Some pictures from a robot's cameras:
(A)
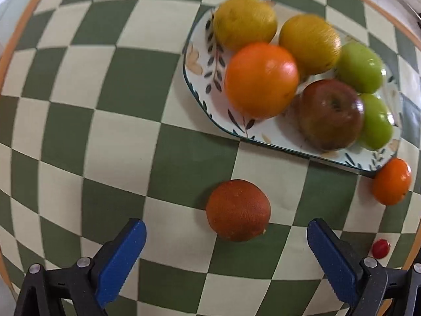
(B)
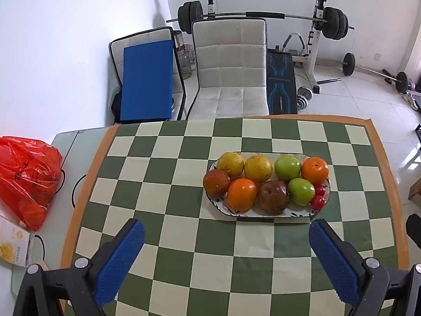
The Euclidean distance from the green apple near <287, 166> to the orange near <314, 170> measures 6.0 cm.
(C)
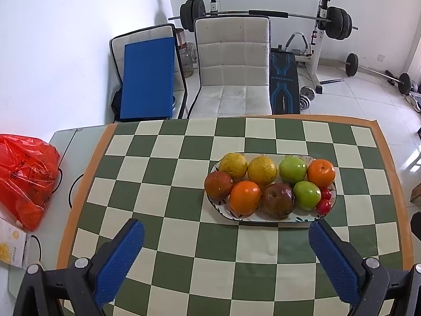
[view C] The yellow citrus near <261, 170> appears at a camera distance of 38.2 cm.
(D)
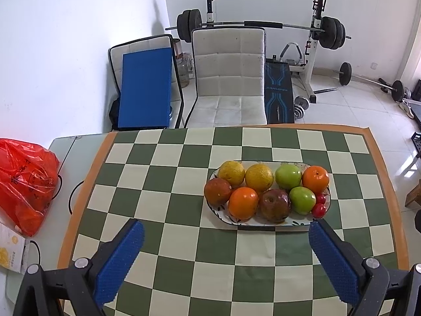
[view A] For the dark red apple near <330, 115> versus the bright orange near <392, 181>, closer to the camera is the dark red apple.
